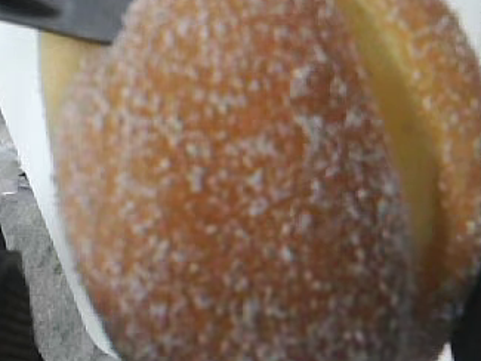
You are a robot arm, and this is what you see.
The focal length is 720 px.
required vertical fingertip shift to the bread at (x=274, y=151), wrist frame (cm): 3.5 up
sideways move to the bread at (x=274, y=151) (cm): 0.4 right
